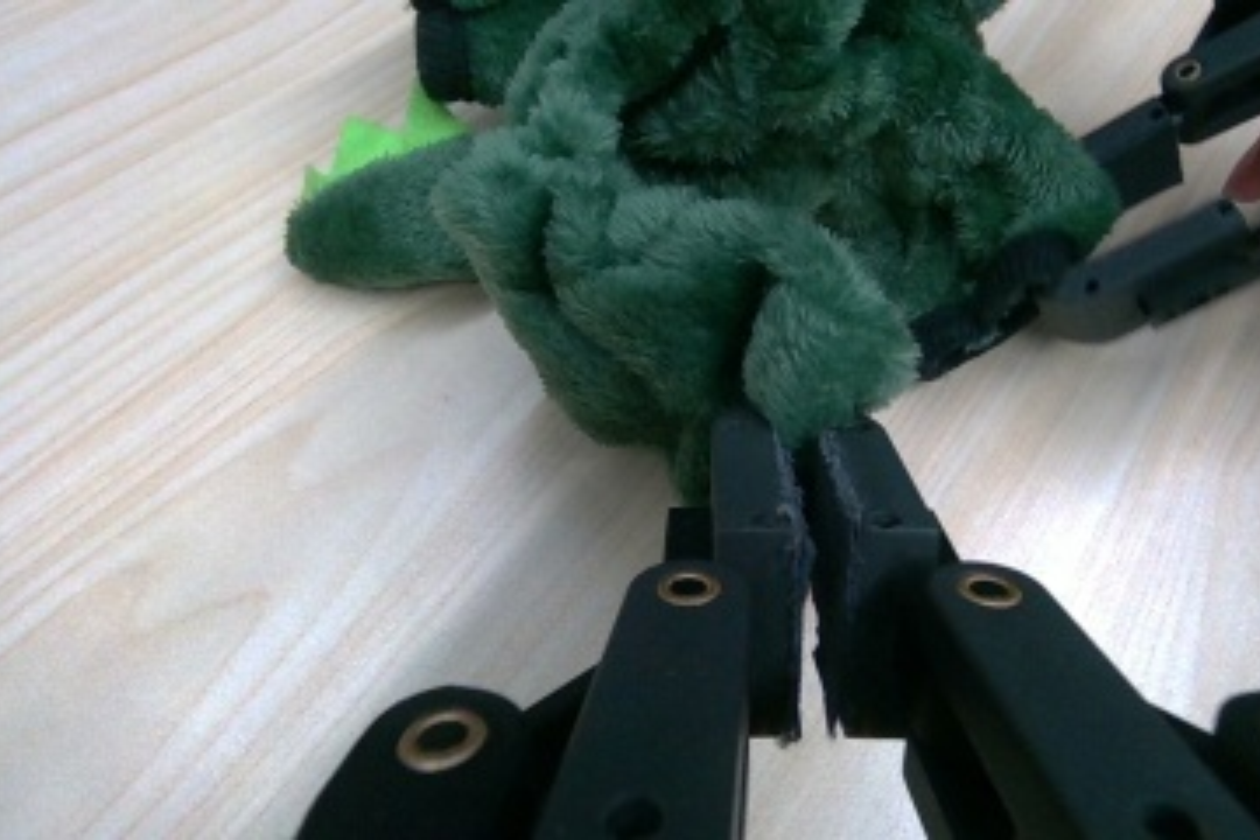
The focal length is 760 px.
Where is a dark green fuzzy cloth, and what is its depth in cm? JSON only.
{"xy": [768, 166], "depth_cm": 14.7}
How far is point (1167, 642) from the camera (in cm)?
16.4
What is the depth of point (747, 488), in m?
0.085
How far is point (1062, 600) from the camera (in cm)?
16.5
